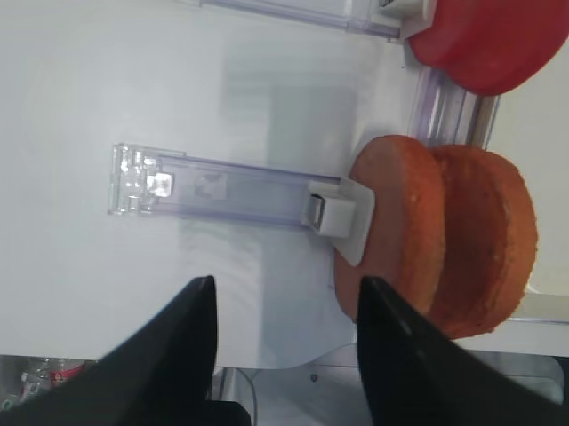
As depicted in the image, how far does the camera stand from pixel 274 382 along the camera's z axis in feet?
1.688

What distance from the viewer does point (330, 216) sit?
0.216 metres

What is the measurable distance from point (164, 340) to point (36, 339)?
213 mm

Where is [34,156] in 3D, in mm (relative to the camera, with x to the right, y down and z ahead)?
(-132, -19, 231)

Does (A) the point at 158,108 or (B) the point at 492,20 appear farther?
(A) the point at 158,108

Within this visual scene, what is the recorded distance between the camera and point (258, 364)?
27.6cm

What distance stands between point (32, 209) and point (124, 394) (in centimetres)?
20.6

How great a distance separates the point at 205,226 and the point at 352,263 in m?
0.090

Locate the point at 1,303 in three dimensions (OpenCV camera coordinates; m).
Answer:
(-0.158, 0.061, 0.243)

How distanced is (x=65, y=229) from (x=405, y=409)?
21.5 cm

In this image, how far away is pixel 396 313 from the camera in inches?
3.72

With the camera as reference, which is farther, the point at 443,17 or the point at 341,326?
the point at 341,326

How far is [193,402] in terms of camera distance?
95mm

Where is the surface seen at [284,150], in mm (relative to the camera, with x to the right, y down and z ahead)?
(-1, -25, 250)

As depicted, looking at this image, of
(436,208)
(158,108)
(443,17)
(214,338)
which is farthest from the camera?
(158,108)

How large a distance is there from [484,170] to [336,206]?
68mm

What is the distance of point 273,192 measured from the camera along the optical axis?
253mm

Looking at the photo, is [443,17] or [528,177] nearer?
[443,17]

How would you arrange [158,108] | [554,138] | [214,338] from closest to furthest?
[214,338] → [158,108] → [554,138]

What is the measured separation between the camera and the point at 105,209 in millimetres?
242

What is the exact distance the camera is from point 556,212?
0.929 ft

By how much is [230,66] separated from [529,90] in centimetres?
17.7

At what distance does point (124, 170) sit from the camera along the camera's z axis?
239mm
